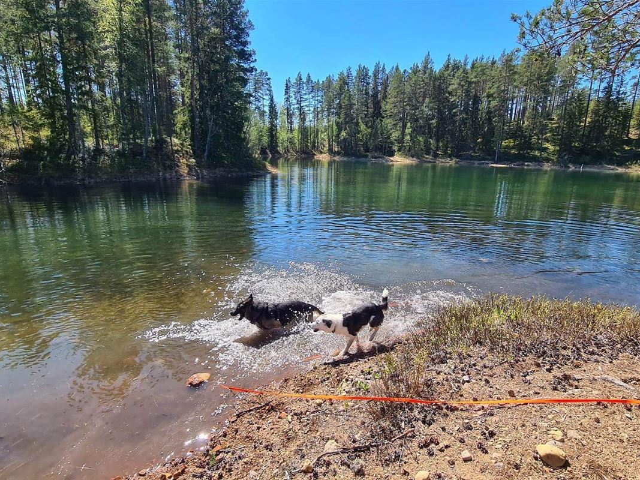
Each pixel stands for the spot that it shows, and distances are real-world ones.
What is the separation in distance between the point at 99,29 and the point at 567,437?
4759 cm

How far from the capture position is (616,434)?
11.7ft

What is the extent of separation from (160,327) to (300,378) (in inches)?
162

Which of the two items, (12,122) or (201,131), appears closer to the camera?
(12,122)

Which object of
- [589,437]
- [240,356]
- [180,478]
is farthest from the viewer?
[240,356]

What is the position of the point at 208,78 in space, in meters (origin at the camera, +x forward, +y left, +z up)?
(45.77, 13.97, 20.39)

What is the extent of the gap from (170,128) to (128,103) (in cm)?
802

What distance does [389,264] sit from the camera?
1341 centimetres

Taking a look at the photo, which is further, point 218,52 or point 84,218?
point 218,52

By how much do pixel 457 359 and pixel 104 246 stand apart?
15373 millimetres

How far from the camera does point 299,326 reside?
8823 millimetres

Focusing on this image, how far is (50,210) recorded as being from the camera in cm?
2327

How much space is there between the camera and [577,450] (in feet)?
11.1

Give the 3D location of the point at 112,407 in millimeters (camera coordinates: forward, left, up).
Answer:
(6204, 3485, -2826)

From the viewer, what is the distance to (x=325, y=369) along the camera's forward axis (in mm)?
6882

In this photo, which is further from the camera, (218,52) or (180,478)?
(218,52)

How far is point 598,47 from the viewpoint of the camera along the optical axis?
6.21 metres

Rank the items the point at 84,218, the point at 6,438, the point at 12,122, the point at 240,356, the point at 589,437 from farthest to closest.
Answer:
the point at 12,122
the point at 84,218
the point at 240,356
the point at 6,438
the point at 589,437

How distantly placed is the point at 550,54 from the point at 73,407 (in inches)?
416

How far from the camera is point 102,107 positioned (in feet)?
135

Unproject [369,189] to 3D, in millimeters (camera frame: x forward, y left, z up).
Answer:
(37345, -5390, 5308)

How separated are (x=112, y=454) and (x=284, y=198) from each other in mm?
26293

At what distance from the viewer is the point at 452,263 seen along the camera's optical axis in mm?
13495
